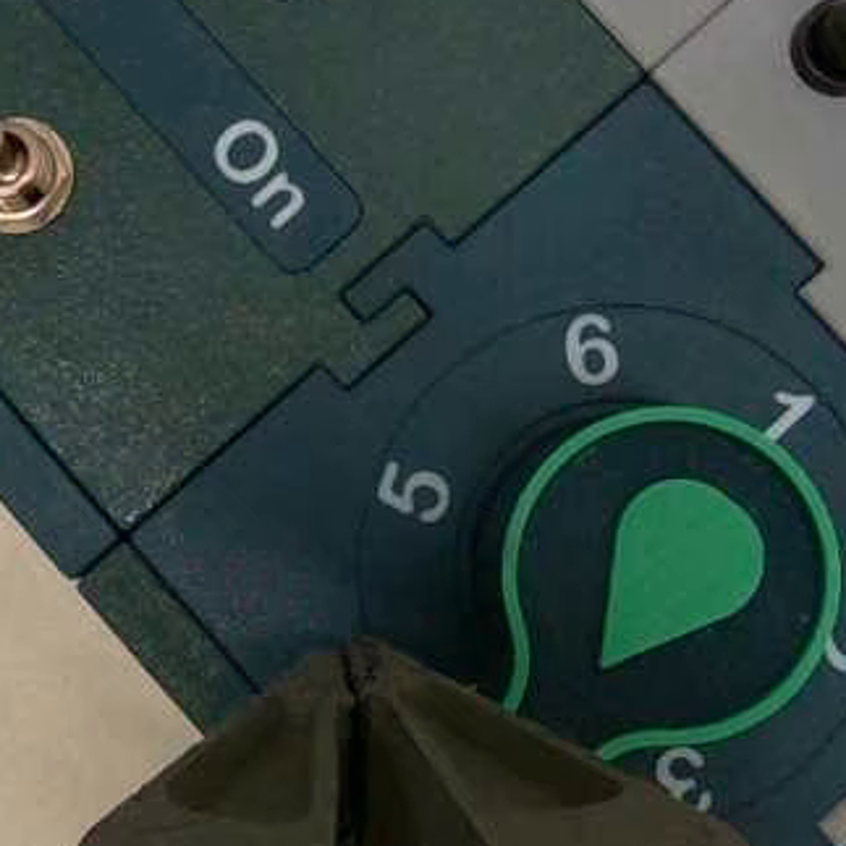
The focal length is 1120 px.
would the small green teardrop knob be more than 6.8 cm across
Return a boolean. false
